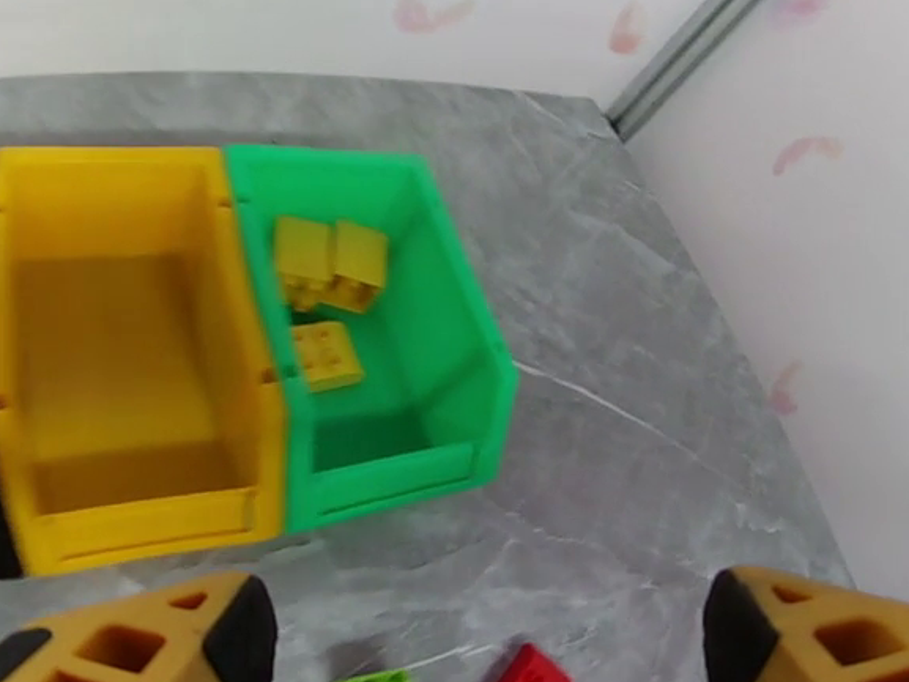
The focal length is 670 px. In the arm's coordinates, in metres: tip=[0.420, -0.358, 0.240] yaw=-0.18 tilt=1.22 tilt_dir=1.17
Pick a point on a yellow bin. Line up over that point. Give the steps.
Yellow bin: pixel (118, 337)
Going straight down, the gripper lands at: (235, 661)
Error right in the picture ≈ -0.089 m
Error up in the picture ≈ 0.145 m
Picture right, in the arm's axes = (cos(yaw), sin(yaw)) = (cos(-0.18), sin(-0.18)) = (0.984, -0.179)
Picture up, in the arm's axes = (-sin(yaw), cos(yaw)) = (0.179, 0.984)
Move = error right × picture right + error up × picture up = -0.089 × (0.984, -0.179) + 0.145 × (0.179, 0.984) = (-0.062, 0.159) m
New position = tip + move = (0.420, -0.358) + (-0.062, 0.159) = (0.358, -0.199) m
Length of the move = √((-0.062)² + 0.159²) = 0.171 m
Lined up to begin with (within 0.02 m)? 0.171 ≥ 0.02, so no
